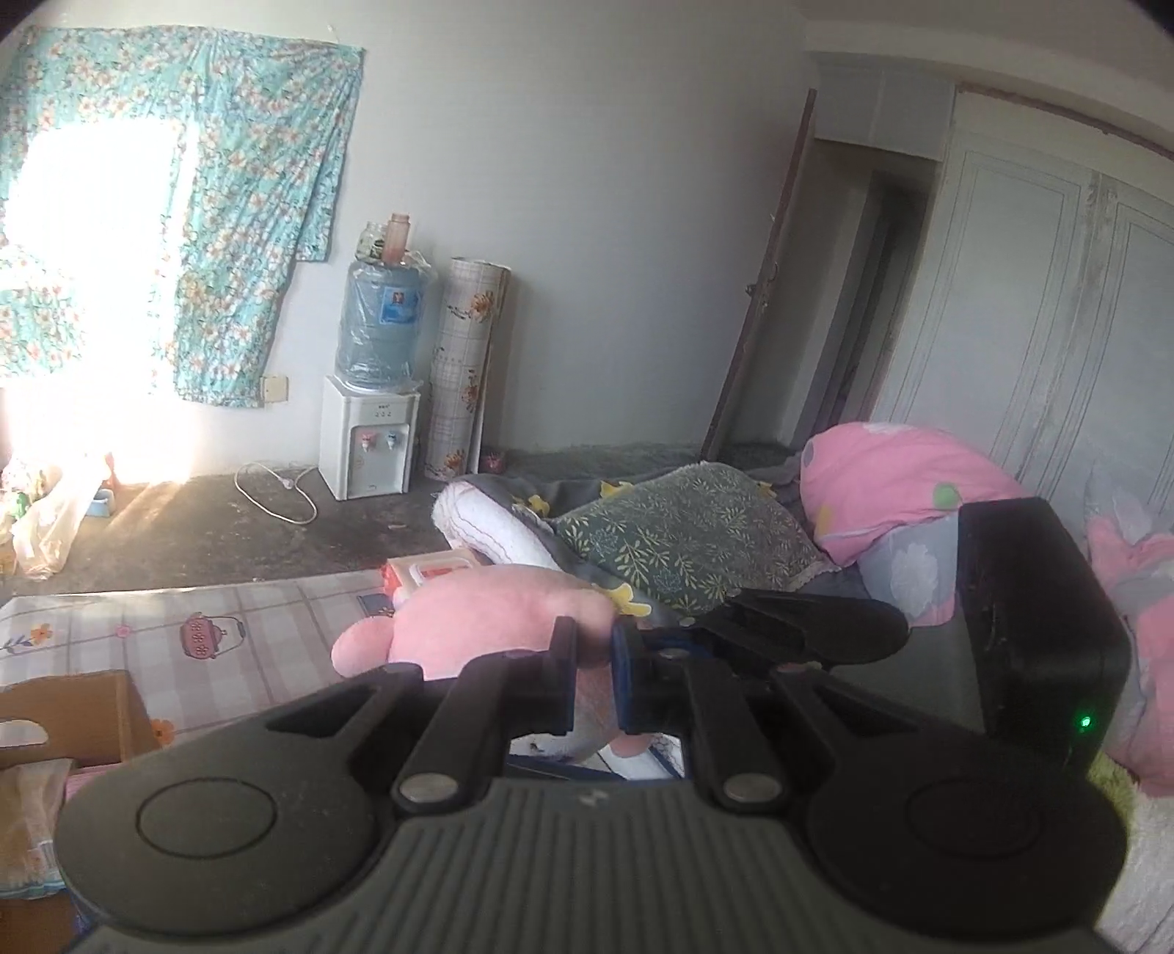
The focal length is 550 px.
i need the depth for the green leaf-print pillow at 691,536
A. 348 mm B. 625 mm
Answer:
B
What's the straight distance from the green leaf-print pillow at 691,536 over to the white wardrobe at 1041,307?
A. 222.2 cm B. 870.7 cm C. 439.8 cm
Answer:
A
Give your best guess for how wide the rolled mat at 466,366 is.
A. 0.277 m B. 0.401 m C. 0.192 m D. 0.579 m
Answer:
C
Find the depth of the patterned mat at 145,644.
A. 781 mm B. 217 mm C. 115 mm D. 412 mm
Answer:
D
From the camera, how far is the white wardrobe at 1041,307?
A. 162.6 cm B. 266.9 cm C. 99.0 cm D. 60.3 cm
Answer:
A
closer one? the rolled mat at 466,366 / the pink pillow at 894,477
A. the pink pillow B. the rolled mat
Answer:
A
